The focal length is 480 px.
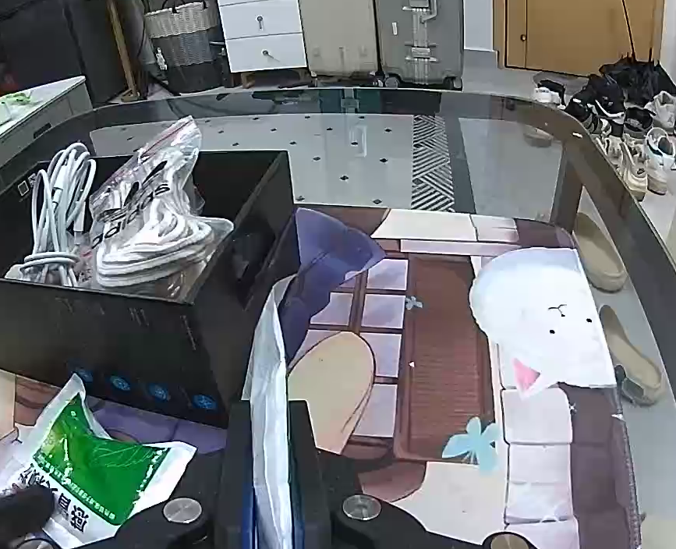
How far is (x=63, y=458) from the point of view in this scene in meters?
0.163

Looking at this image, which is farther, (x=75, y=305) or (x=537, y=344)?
(x=537, y=344)

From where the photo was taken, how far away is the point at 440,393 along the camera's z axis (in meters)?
0.211

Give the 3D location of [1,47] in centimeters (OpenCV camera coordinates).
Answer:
(-178.3, -130.0, 193.0)

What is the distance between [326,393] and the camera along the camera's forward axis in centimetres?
21.3

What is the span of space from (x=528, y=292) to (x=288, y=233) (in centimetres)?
13.9

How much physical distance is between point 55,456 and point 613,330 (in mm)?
294

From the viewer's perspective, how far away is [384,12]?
1.701 meters

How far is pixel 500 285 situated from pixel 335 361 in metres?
0.109

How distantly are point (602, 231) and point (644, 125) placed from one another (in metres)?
1.494

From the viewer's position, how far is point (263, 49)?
74.35 inches

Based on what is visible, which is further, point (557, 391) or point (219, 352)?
point (557, 391)

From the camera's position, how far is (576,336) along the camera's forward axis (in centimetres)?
23.2

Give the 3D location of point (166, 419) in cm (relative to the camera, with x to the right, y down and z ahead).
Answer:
(-7.7, 6.6, 20.1)

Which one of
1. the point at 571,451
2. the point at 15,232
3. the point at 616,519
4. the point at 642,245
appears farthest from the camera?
the point at 642,245

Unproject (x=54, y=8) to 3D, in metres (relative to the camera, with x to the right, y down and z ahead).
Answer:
(-1.292, -1.311, 1.734)

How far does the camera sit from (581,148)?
0.439m

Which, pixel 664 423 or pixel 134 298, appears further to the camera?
pixel 664 423

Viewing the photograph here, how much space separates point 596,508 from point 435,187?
11.62 inches

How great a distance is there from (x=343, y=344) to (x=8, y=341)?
0.171 m

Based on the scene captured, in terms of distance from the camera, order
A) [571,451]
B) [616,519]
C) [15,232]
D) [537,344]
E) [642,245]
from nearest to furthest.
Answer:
[616,519] → [571,451] → [537,344] → [15,232] → [642,245]

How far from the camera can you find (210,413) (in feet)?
0.633

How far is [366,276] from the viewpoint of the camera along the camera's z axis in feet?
0.907
